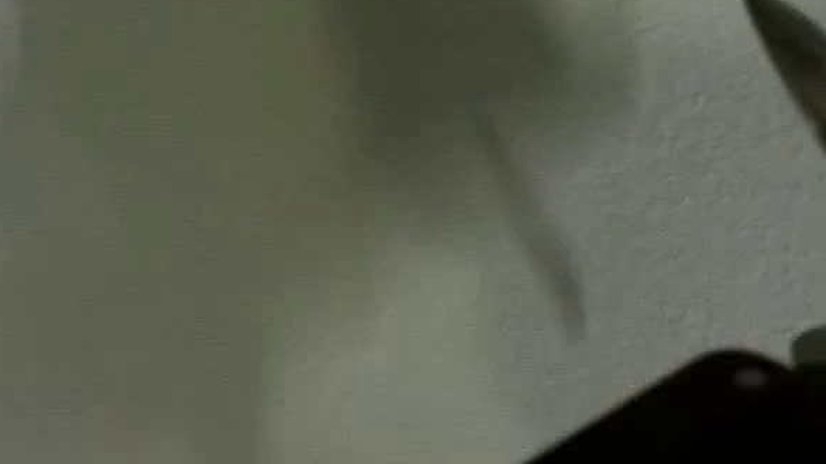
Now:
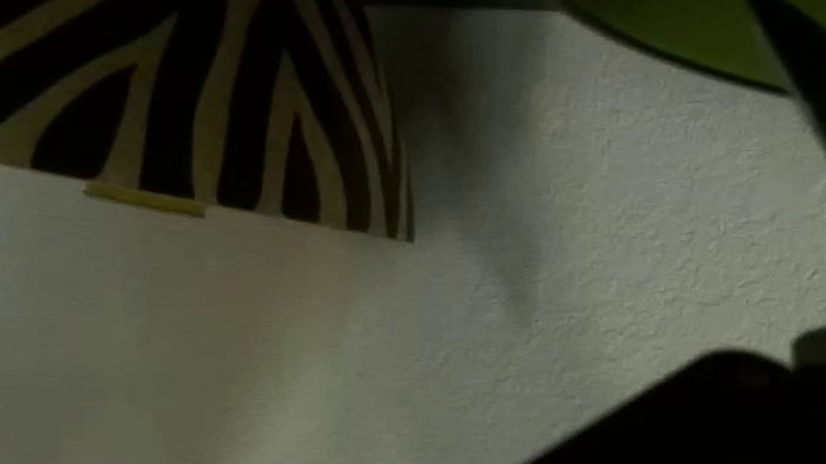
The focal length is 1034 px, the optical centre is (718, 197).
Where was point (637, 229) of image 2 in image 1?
out of view
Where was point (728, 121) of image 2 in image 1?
out of view
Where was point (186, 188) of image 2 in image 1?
out of view
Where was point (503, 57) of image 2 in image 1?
out of view
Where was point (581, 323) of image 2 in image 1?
out of view
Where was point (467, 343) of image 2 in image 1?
out of view
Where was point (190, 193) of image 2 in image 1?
out of view
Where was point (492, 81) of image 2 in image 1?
out of view
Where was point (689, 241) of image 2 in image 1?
out of view
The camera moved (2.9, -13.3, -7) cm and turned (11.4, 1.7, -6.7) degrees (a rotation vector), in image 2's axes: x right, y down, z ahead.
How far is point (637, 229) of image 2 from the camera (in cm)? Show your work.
In image 1: out of view, so can't triangulate
Depth by eye ≈ 58.3 cm
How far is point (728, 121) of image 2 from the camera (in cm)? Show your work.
In image 1: out of view, so can't triangulate
Depth by eye ≈ 56.7 cm
